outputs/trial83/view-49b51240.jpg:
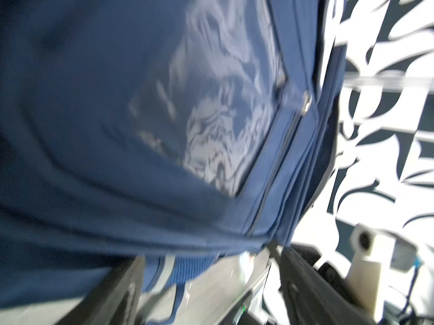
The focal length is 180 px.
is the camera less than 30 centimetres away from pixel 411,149 No
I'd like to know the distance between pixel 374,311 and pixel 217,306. Approximately 27.7 centimetres.
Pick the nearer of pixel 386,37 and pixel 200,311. Pixel 200,311 is closer to the camera.
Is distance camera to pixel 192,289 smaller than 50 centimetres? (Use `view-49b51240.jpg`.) Yes
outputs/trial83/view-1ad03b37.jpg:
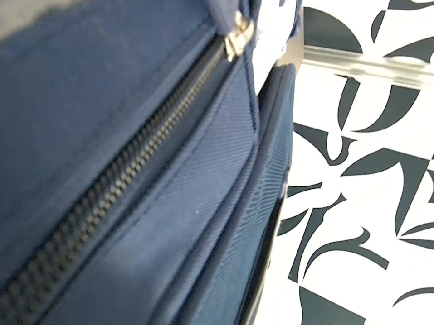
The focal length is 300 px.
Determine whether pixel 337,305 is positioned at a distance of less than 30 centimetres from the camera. No
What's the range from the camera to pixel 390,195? The camera is 71.7 centimetres from pixel 390,195.
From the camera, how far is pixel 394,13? I'd estimate 62.4 centimetres.
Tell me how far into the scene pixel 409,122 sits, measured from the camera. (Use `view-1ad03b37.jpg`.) Looks like 73.8 centimetres.
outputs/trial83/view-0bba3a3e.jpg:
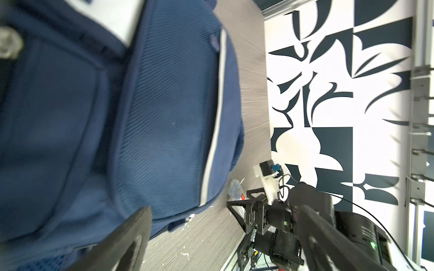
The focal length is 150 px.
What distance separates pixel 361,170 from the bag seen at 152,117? Somewhere around 75.0 centimetres.
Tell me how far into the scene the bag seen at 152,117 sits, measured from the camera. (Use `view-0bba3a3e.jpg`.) Its depth is about 13.5 centimetres.
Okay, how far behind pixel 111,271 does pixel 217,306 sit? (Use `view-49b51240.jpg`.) Looks like 29.8 centimetres.
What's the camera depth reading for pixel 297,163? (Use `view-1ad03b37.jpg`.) The camera is 77.1 centimetres from pixel 297,163.
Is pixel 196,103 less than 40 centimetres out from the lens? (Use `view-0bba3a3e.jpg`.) Yes
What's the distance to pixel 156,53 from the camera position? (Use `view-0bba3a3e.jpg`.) It's 13.9 centimetres away.
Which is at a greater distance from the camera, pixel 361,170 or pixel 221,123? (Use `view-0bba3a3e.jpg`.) Pixel 361,170 is the more distant one.
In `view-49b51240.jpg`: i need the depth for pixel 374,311 Around 18.1 centimetres.
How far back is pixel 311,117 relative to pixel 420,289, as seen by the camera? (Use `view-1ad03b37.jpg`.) Approximately 11.5 centimetres.
